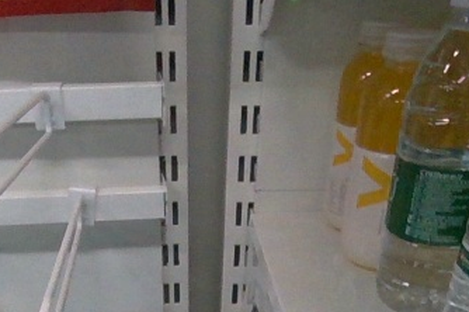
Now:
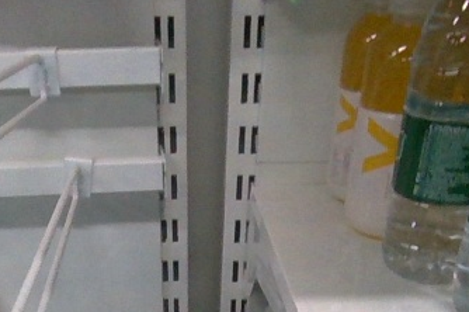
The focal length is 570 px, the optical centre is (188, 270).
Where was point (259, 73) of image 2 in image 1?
[257, 106]
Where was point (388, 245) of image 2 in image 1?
[381, 279]
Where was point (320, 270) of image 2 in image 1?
[316, 303]
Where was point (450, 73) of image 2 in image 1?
[439, 123]
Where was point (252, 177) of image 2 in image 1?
[251, 204]
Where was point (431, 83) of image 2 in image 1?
[422, 131]
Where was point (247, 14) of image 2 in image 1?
[247, 49]
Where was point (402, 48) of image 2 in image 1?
[395, 91]
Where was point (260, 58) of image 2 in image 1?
[259, 91]
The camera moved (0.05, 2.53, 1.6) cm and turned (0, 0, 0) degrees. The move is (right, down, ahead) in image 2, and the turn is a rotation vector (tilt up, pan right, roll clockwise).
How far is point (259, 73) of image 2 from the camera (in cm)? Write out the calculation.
Same point in image 1: (257, 106)
Lens distortion: small
Corrected for the turn = (257, 106) rotated by (0, 0, 0) degrees = (257, 106)
Parallax in y = 106 - 73 = 33 px
Pixels from centre = 106 - 270 = -164 px
Depth = (focal length * move down - pixels from centre * move ahead) / parallax = (570 * 2.53 - (-164) * 1.6) / 33 = (1442.1 - (-262.4)) / 33 = 1704.5 / 33 = 51.7 cm
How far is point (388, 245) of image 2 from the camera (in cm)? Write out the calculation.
Same point in image 1: (381, 279)
Lens distortion: small
Corrected for the turn = (381, 279) rotated by (0, 0, 0) degrees = (381, 279)
Parallax in y = 279 - 245 = 34 px
Pixels from centre = 279 - 270 = 9 px
Depth = (focal length * move down - pixels from centre * move ahead) / parallax = (570 * 2.53 - 9 * 1.6) / 34 = (1442.1 - 14.4) / 34 = 1427.7 / 34 = 42.0 cm
